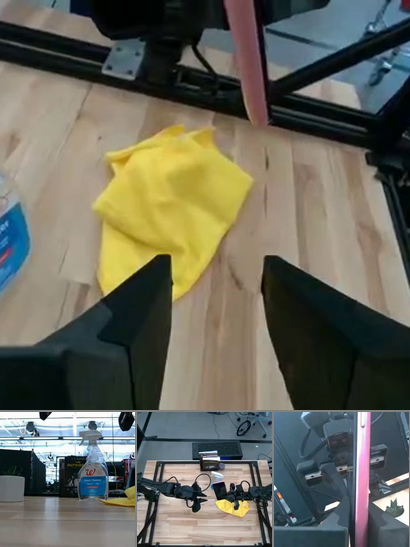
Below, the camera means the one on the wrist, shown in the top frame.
**Can you confirm the cloth located at column 170, row 211 lies to the right of the end effector? Yes or no?**
No

**How far does the hand need to go straight ahead to be even with the cloth located at column 170, row 211? [mm]**
Approx. 272 millimeters.

